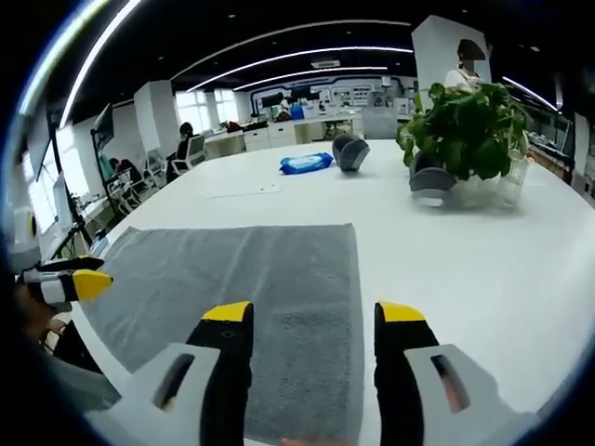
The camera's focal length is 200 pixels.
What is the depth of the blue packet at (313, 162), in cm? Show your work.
True size ≈ 17.5 cm
Edges: (280, 167), (332, 160)
Size in the image = sqrt((332 - 280)^2 + (167 - 160)^2) = 52 px
Depth = focal length * true size / size in the image = 200 * 17.5 / 52 = 67.3 cm
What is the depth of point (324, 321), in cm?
20.2
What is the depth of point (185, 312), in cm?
22.1
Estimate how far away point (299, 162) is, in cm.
64.6
